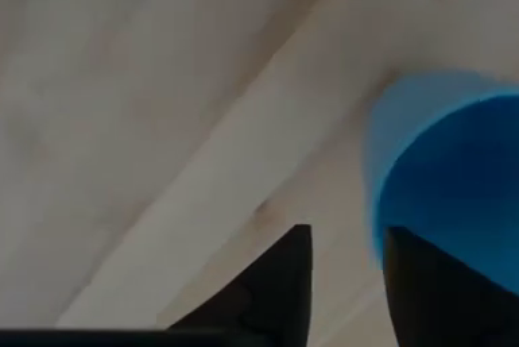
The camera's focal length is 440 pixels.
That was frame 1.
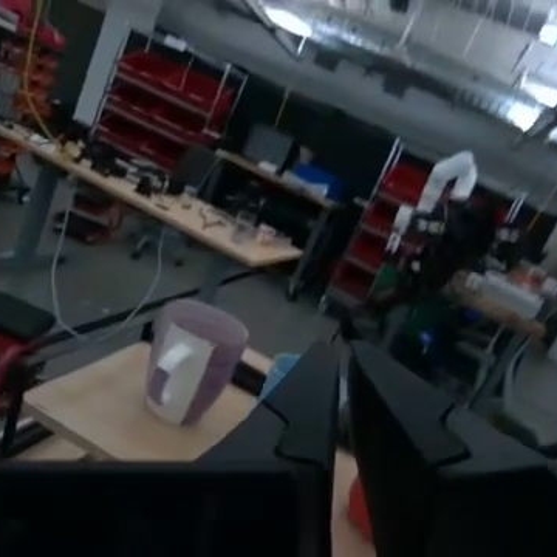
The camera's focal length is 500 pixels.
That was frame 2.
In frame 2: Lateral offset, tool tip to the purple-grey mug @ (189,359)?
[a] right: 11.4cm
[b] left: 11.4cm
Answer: b
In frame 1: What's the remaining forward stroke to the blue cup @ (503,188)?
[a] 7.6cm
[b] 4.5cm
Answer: a
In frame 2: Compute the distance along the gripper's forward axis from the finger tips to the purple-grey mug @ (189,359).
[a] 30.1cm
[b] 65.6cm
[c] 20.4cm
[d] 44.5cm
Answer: a
